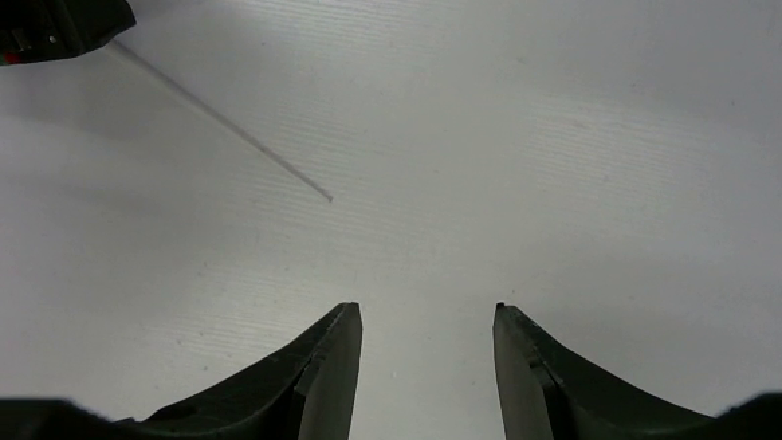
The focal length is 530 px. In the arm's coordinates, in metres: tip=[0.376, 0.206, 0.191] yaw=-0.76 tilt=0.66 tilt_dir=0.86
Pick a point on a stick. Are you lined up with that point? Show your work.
Stick: at (223, 121)
Where the gripper would land if lowered vertically: (439, 216)
Offset right in the picture ~ -0.132 m
Offset up in the picture ~ 0.059 m
Picture right, in the arm's axes = (cos(yaw), sin(yaw)) = (cos(-0.76), sin(-0.76)) = (0.725, -0.689)
Picture up, in the arm's axes = (-sin(yaw), cos(yaw)) = (0.689, 0.725)
Move = offset right * picture right + offset up * picture up = -0.132 * (0.725, -0.689) + 0.059 * (0.689, 0.725) = (-0.055, 0.134) m
New position = tip + move = (0.376, 0.206) + (-0.055, 0.134) = (0.321, 0.340) m
Length of the move = sqrt((-0.055)**2 + 0.134**2) = 0.145 m
Lined up (within 0.02 m)? 0.145 >= 0.02, so no
